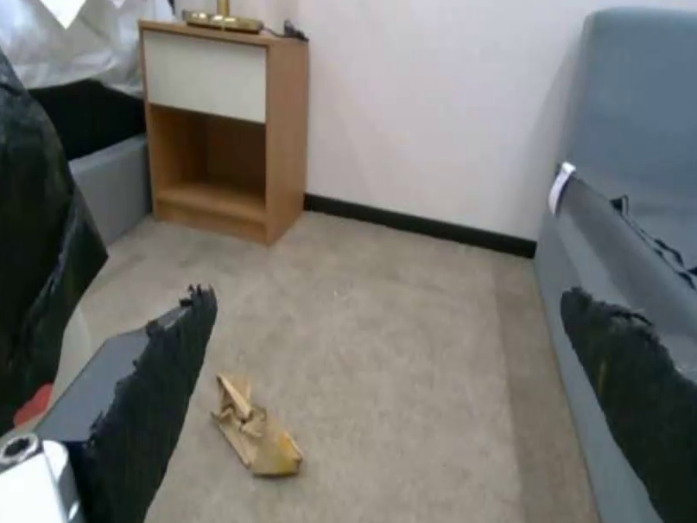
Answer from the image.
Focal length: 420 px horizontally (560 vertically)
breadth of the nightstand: 19.2 in.
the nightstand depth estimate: 45.8 in.
